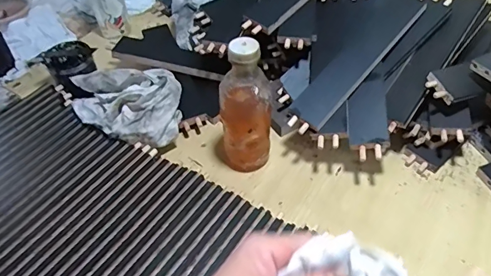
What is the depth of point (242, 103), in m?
0.563
